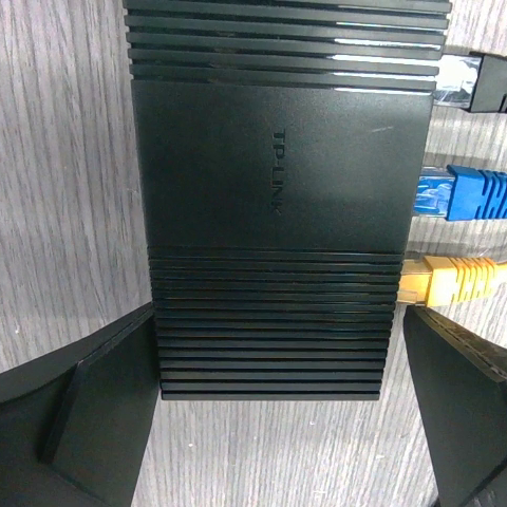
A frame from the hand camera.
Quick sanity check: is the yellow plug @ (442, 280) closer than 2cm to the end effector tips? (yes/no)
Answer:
no
